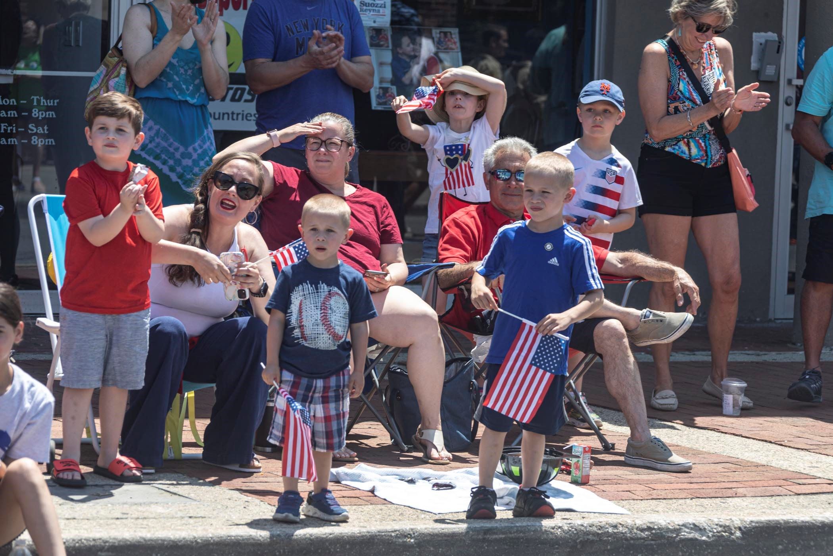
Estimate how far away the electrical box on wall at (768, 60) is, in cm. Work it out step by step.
Opposite edges: (771, 39), (768, 82)
Real size ≈ 32.7 cm
Size in pixels = √((771 − 768)² + (82 − 39)²) = 43 px
Focal length ≈ 2150 px
Distance from the camera = focal length × real size ÷ size in pixels = 2150 × 32.7 ÷ 43 = 1635.0 cm
